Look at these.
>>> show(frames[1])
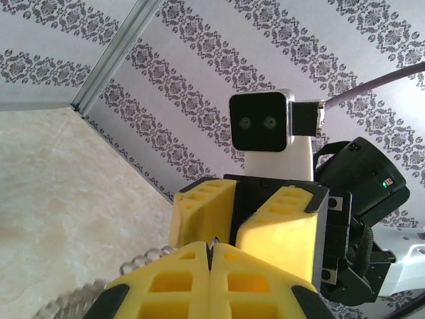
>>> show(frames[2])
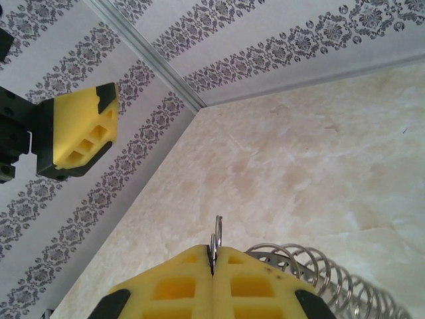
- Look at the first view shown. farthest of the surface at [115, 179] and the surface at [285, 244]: The surface at [115, 179].
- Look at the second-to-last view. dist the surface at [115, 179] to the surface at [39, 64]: 0.281 m.
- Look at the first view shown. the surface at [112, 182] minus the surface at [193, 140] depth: -0.140 m.
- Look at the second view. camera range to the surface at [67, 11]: 0.675 m.
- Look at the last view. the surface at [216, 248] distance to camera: 0.087 m.
